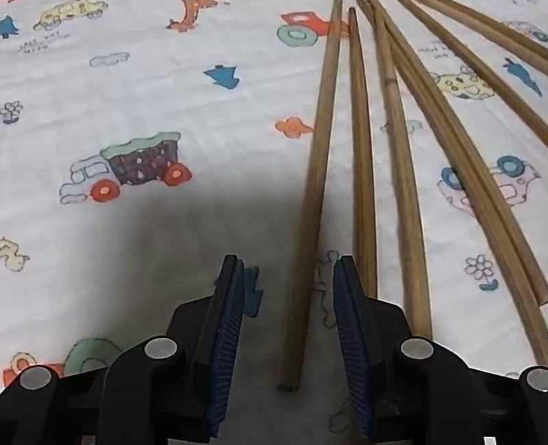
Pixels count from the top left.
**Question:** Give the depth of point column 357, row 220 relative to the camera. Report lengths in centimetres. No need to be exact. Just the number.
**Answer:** 16

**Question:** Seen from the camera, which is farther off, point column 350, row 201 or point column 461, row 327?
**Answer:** point column 350, row 201

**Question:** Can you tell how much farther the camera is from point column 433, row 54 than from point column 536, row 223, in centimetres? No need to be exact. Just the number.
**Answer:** 6

